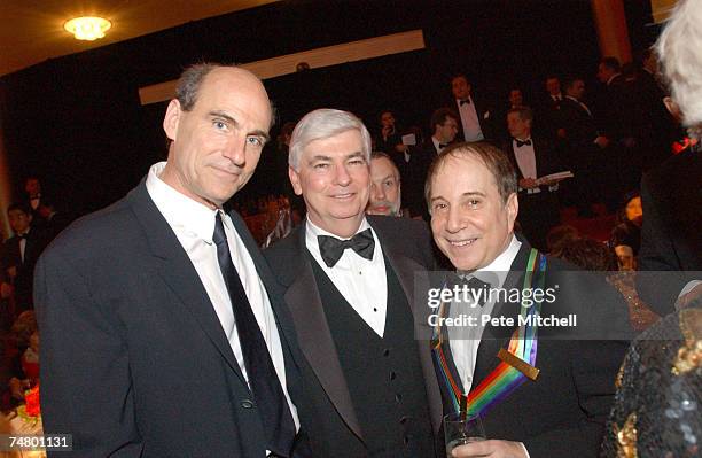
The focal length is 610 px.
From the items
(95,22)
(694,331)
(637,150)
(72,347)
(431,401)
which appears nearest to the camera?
(694,331)

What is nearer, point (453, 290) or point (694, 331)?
point (694, 331)

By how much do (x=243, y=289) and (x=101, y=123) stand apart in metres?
12.5

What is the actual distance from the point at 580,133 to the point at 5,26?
9448mm

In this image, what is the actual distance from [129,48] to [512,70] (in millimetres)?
8082

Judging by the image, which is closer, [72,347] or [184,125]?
[72,347]

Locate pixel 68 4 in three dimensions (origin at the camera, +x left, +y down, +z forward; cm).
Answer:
(455, -362, 978)

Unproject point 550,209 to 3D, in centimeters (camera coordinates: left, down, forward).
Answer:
(-234, -23, 712)

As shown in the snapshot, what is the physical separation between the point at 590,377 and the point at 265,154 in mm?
11020

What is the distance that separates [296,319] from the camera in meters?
2.32

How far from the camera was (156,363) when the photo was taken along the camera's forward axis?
175 cm

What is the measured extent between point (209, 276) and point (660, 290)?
6.12 feet

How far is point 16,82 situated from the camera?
1261 cm

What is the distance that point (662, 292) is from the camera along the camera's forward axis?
8.38 feet

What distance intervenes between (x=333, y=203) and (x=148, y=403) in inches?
42.9

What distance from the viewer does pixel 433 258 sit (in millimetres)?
2752

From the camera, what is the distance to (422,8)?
41.8ft

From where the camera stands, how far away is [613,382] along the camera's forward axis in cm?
178

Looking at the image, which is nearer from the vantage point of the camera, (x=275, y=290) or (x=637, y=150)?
(x=275, y=290)

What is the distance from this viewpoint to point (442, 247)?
2.20 m

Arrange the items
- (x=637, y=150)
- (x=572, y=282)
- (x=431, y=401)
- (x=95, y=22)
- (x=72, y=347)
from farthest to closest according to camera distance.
(x=95, y=22)
(x=637, y=150)
(x=431, y=401)
(x=572, y=282)
(x=72, y=347)

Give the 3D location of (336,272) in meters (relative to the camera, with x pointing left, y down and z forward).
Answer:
(0.06, 0.18, 2.51)

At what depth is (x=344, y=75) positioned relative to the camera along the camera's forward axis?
41.5 ft
